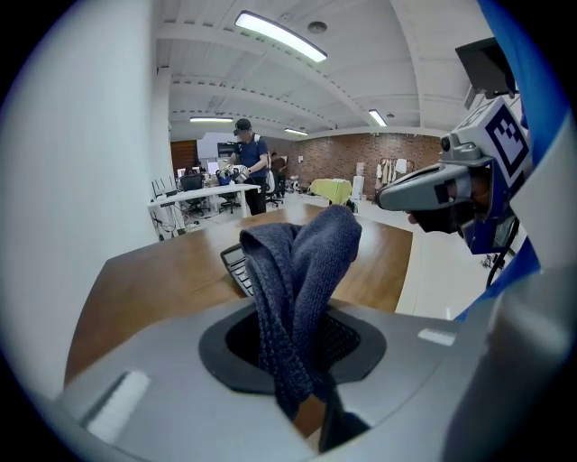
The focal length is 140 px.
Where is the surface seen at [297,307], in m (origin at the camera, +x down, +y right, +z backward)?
(0.050, 0.006, -0.083)

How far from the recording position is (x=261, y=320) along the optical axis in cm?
7.7

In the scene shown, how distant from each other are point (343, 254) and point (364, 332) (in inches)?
1.96

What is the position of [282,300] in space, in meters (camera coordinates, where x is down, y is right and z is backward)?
(0.047, -0.003, -0.086)

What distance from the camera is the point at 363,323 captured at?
2.46 inches

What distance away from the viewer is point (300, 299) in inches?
3.31

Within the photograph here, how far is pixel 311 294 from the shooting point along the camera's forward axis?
0.082 m

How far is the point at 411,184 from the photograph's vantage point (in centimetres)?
10.7

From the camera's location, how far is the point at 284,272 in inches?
3.68

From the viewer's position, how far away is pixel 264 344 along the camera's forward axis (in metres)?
0.072

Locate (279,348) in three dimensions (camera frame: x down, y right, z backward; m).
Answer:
(0.073, -0.005, -0.069)

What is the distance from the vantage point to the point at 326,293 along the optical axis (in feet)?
0.268

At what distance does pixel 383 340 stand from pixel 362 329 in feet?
0.041

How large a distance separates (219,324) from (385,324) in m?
0.093

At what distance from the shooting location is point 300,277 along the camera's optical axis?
3.69 inches
